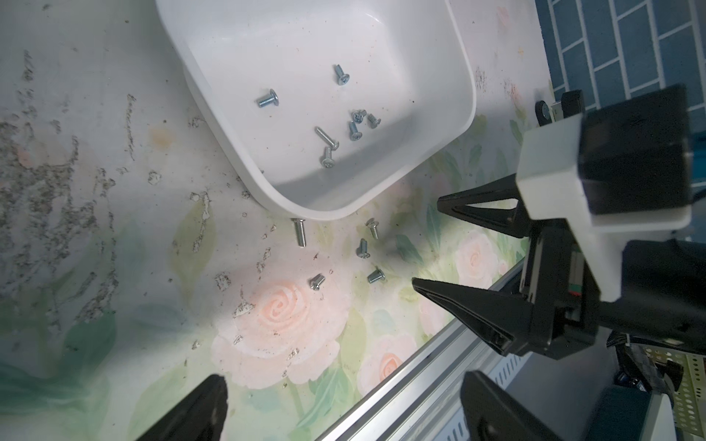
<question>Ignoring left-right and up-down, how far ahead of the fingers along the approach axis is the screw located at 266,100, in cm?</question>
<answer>Looks like 16.0cm.</answer>
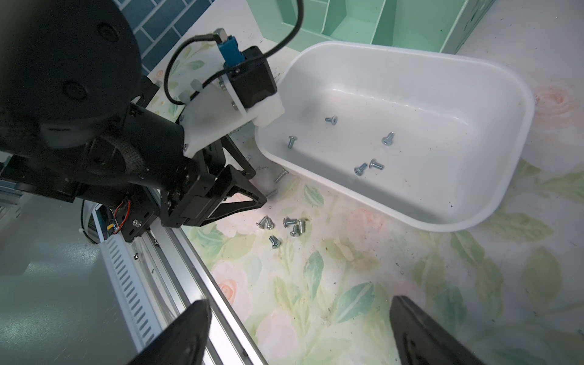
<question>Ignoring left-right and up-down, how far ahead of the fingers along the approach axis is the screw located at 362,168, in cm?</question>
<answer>Looks like 18.0cm.</answer>
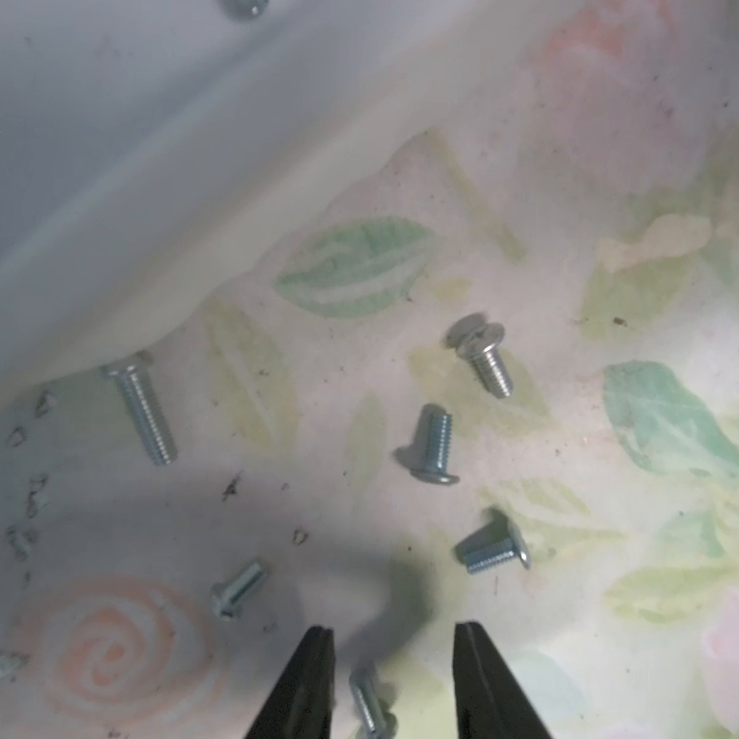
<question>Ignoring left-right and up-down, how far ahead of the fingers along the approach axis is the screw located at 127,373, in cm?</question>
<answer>Looks like 2.0cm.</answer>
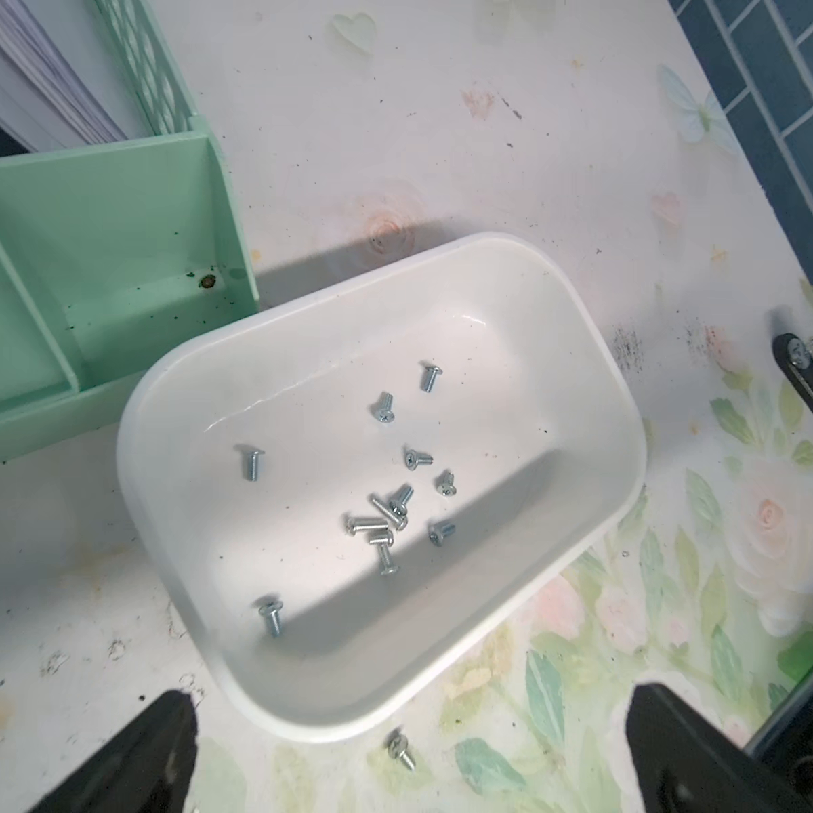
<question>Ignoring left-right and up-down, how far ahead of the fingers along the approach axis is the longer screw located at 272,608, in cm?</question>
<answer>Looks like 10.4cm.</answer>
